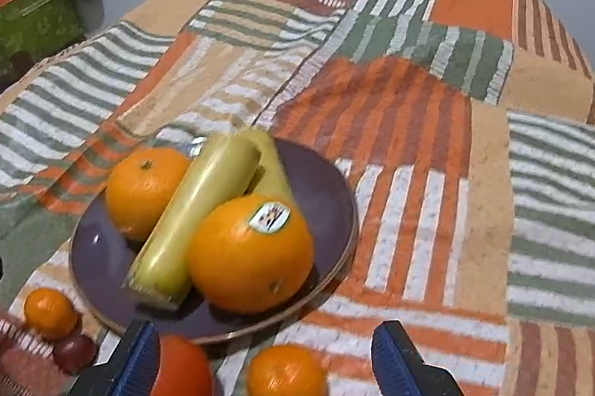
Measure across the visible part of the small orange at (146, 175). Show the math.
Actual size ≈ 6.0 cm
Edge pixels: (116, 226), (163, 147)
Size in pixels = √((163 - 116)² + (226 - 147)²) = 92 px
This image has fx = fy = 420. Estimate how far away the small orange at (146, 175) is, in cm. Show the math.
Depth = focal length × actual size / size in pixels = 420 × 6.0 / 92 = 27.4 cm
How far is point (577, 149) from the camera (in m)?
0.29
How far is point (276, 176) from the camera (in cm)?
26.5
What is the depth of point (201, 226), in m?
0.20
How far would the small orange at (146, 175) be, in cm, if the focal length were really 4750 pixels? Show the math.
Depth = focal length × actual size / size in pixels = 4750 × 6.0 / 92 = 309.8 cm
